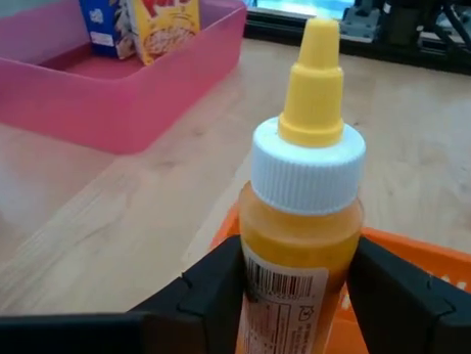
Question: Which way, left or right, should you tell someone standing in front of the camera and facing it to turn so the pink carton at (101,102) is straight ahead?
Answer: Right.

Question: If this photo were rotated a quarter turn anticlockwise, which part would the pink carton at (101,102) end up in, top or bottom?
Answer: Bottom.

